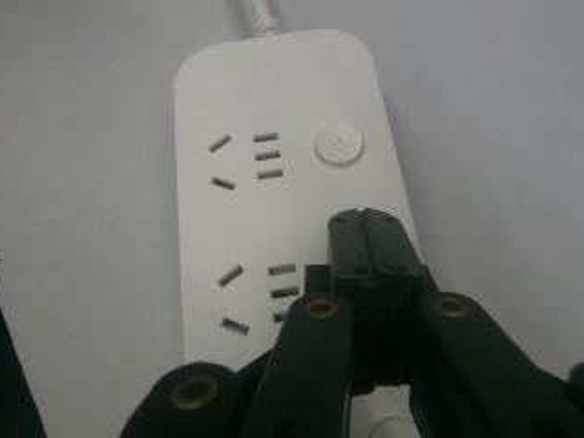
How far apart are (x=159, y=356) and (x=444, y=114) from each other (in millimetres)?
140

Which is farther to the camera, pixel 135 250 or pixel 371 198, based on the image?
pixel 135 250

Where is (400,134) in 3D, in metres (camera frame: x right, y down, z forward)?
(0.043, -0.034, 0.156)

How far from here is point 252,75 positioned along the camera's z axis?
0.436 ft

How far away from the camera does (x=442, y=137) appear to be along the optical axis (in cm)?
15.4

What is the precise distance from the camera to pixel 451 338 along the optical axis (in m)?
0.059

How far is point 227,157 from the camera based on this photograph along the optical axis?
0.405ft

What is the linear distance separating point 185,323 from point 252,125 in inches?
2.48

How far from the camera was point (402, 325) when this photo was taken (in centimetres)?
7.2

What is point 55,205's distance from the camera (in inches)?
6.23

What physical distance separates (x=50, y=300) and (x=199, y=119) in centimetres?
8.5

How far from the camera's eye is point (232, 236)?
4.54 inches

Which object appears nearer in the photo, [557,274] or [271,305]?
[271,305]

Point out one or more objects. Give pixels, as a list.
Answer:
- white cable (261, 11)

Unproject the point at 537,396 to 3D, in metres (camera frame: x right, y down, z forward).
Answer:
(0.031, 0.022, 0.047)

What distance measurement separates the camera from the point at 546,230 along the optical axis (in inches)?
5.42

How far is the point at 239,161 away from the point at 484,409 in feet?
0.312

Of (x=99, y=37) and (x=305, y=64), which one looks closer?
(x=305, y=64)
